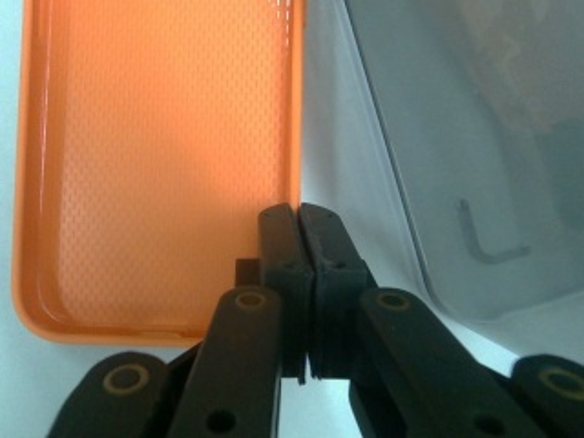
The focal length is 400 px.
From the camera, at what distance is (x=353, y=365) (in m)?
0.08

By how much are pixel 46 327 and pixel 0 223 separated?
0.148ft

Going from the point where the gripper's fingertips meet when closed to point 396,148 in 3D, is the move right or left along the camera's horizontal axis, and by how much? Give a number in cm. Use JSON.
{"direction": "right", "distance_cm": 3.3}

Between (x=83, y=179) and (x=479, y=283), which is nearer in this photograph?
(x=83, y=179)

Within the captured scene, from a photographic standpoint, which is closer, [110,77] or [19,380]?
[110,77]

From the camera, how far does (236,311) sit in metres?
0.07

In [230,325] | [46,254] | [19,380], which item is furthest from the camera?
[19,380]

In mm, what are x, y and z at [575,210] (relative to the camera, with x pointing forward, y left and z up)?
(137, -92, 3)

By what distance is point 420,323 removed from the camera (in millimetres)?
67

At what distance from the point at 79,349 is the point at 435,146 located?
12.4cm

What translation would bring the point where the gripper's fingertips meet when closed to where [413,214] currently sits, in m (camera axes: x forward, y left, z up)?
(0.015, -0.039, 0.010)

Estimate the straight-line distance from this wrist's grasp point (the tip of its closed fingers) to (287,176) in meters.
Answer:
0.02

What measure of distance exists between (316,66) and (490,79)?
0.06 m

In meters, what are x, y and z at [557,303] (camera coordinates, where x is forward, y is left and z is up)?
(0.137, -0.087, -0.028)

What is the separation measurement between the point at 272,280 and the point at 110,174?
0.167 ft

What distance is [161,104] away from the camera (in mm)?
96

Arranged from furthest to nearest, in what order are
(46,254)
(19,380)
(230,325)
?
(19,380)
(46,254)
(230,325)

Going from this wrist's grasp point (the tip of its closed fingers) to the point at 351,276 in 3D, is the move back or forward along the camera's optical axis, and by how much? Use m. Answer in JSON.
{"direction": "back", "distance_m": 0.036}

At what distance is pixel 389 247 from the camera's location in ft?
0.43

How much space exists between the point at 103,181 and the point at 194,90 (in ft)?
0.11

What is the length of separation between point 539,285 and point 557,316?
12mm

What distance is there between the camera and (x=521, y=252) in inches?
5.29

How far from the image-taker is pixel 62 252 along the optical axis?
0.308 ft

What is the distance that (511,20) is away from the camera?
5.22 inches

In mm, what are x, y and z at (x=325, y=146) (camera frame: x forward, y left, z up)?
(126, -10, 23)

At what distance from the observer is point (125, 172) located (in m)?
0.10
